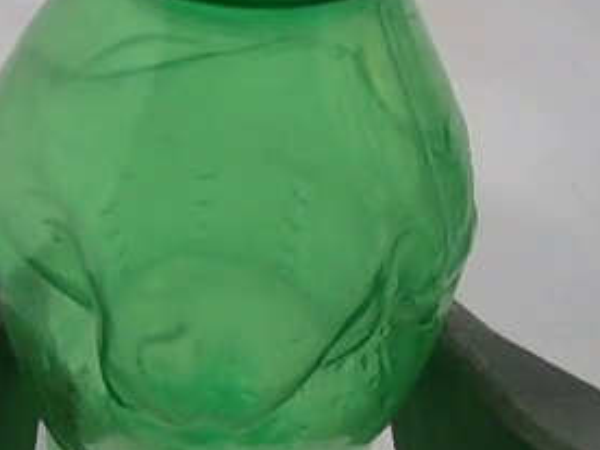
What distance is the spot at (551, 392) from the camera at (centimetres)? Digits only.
9.6
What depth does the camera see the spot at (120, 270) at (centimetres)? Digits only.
8.3
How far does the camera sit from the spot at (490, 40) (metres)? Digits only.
0.352
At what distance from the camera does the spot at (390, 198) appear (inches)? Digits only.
3.3
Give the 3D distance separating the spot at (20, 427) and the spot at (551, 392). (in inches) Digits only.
3.0
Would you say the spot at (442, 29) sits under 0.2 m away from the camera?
No
